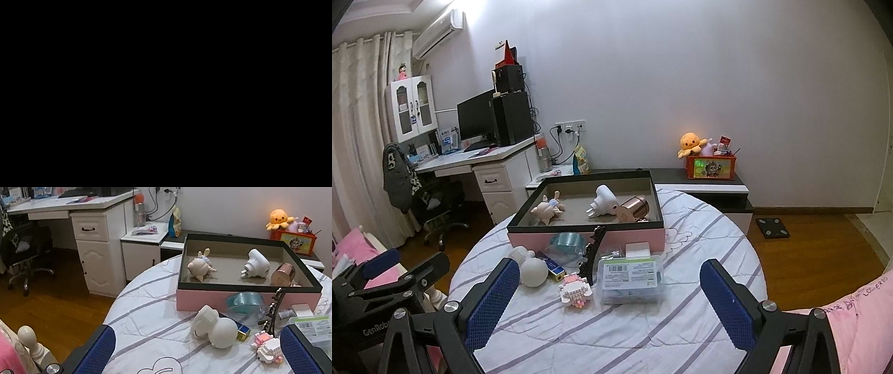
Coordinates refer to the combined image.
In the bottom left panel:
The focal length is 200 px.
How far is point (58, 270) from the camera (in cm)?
171.0
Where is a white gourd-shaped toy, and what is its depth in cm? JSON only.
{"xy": [215, 327], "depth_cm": 27.4}
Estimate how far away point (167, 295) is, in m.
0.386
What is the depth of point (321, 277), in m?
0.470
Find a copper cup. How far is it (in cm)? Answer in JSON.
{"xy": [283, 276], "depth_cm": 39.7}
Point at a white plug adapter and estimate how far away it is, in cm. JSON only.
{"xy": [254, 267], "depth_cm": 43.3}
